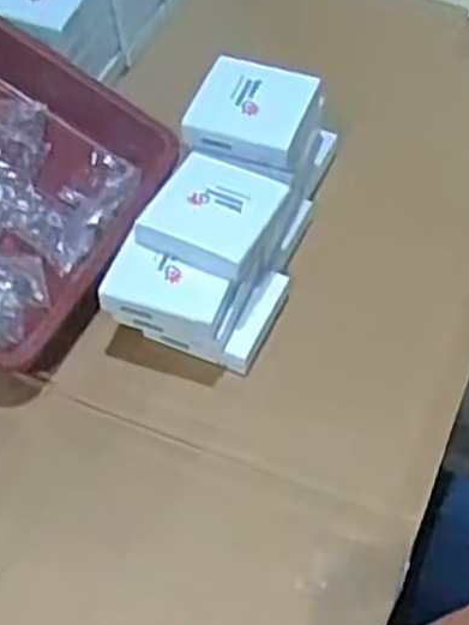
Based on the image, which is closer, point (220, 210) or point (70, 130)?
point (220, 210)

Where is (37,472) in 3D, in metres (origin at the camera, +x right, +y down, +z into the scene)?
(-0.133, 0.108, 0.609)

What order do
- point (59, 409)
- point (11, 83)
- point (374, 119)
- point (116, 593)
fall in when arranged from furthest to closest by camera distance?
point (374, 119), point (11, 83), point (59, 409), point (116, 593)

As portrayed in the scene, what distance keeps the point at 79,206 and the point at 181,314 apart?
0.165 meters

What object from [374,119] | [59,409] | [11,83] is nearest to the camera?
[59,409]

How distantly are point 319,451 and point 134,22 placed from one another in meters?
0.436

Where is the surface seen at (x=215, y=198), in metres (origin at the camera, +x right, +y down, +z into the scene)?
(-0.014, -0.081, 0.650)

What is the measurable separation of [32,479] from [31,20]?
0.374 metres

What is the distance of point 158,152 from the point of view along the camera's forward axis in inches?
29.35

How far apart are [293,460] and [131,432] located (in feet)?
0.376

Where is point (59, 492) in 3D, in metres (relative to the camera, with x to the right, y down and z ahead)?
(-0.116, 0.119, 0.599)

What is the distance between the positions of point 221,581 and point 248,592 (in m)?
0.019

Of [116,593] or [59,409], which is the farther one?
[59,409]

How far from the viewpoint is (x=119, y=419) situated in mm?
639

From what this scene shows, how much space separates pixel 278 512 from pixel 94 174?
327 millimetres

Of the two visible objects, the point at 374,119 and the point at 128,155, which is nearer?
the point at 128,155

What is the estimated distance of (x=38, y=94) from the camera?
756mm

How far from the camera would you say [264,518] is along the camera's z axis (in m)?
0.599

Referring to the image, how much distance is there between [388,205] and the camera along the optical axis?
1099mm

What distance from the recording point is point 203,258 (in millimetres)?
631

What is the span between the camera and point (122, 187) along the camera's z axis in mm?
735

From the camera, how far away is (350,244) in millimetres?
1148

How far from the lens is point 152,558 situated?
582 millimetres
